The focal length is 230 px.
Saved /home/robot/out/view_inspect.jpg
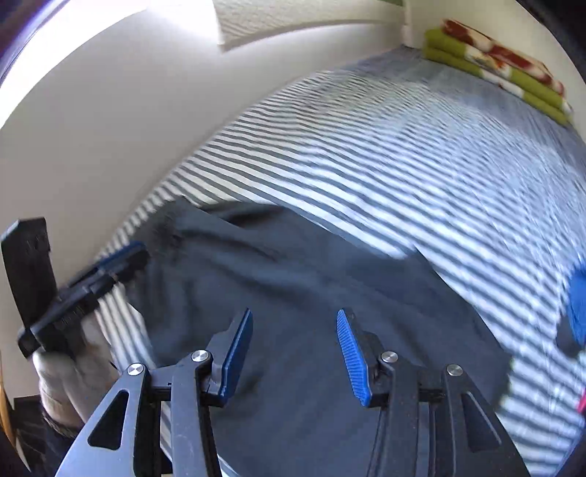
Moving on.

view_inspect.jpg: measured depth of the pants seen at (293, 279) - 22.4 cm.
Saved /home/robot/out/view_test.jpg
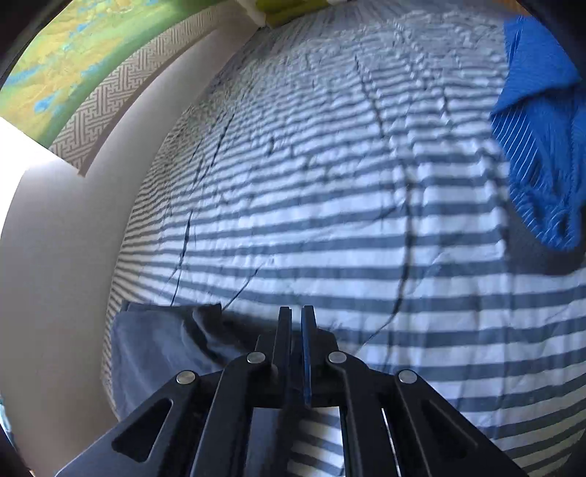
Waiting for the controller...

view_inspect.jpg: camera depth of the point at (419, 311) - 18.6 cm.
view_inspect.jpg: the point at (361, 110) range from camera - 42.1 cm.
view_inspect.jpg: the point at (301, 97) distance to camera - 52.1 cm.
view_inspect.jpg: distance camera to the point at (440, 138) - 31.8 cm.
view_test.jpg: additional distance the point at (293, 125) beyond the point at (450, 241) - 14.5 cm.
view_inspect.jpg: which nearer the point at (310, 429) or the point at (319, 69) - The point at (310, 429).
